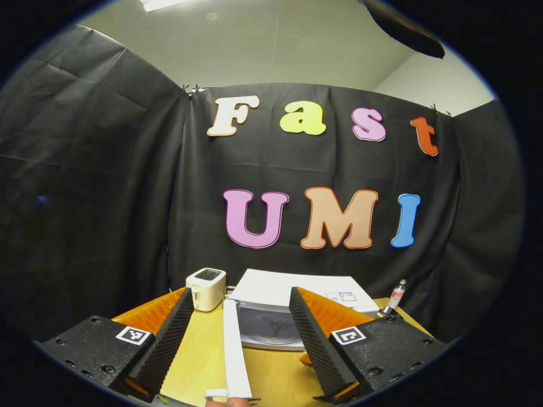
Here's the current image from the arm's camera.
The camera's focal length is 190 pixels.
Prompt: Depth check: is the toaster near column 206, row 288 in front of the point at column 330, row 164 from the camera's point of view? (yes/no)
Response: Yes

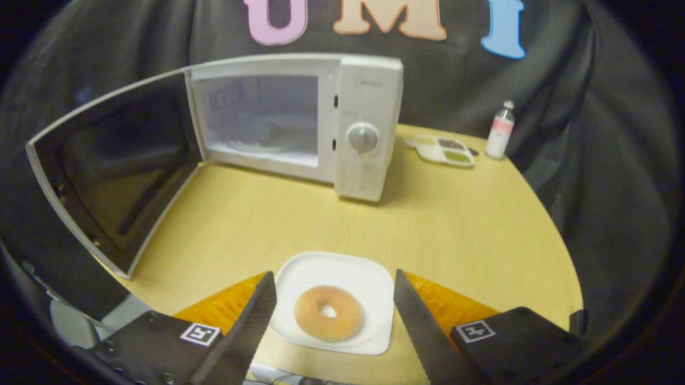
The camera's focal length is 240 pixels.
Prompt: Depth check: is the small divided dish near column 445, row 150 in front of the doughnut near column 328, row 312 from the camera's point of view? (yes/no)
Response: No

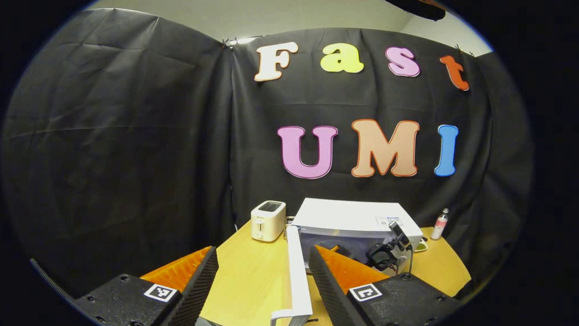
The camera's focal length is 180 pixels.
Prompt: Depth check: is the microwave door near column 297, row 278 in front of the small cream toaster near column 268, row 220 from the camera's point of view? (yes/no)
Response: Yes

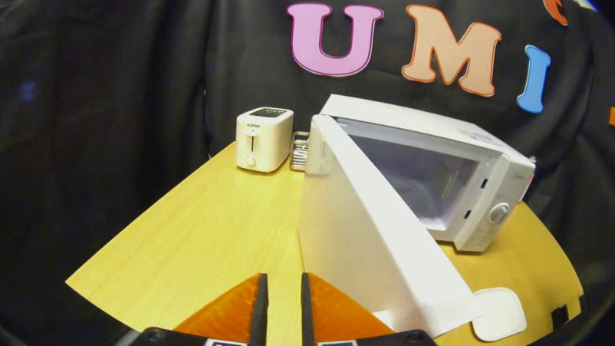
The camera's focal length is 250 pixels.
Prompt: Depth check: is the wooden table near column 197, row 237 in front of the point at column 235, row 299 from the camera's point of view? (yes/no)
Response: No

